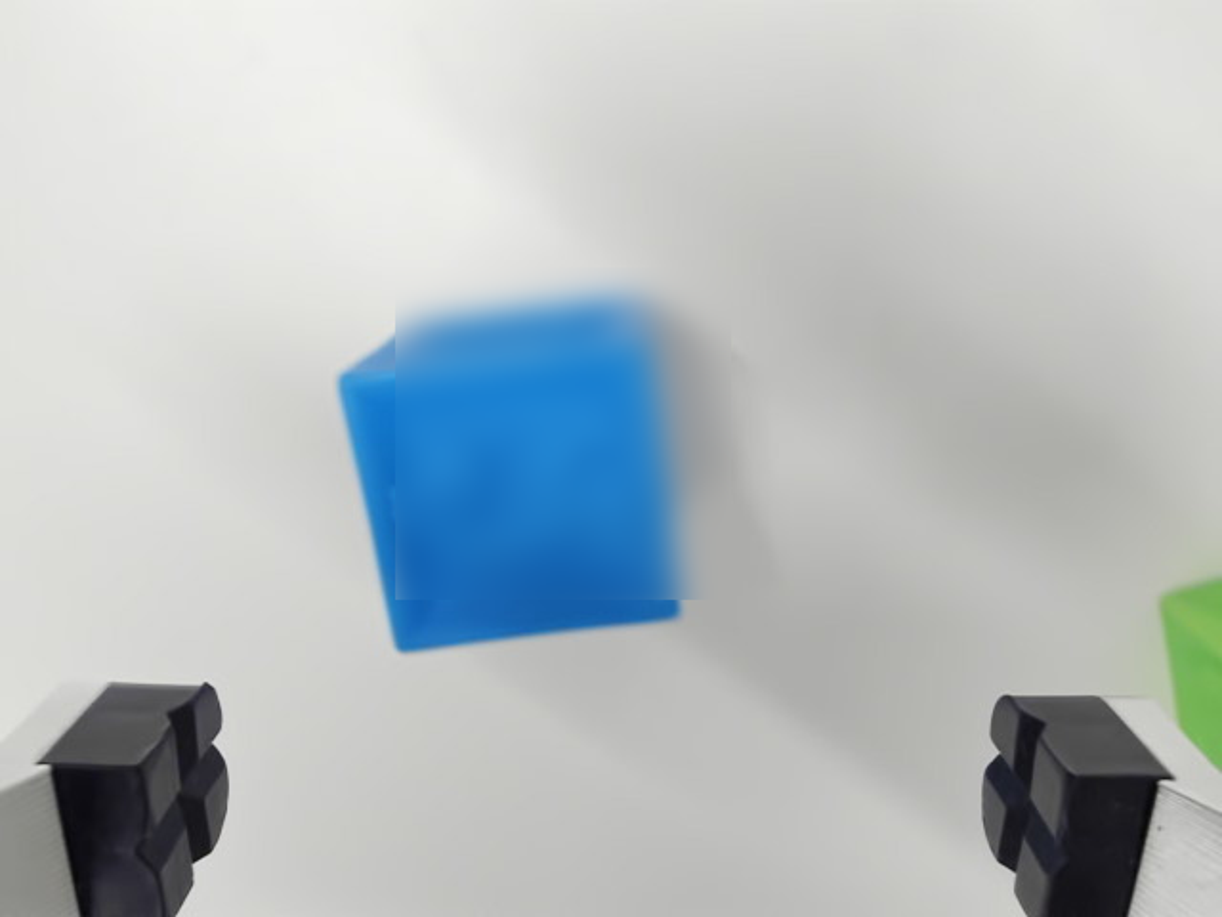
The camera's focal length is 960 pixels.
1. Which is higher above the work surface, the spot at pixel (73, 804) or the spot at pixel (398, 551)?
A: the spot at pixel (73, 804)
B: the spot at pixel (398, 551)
A
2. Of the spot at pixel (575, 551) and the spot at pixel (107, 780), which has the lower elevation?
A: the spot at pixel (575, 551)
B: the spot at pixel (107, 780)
A
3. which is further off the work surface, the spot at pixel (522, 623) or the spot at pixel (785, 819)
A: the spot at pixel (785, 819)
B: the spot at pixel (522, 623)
B
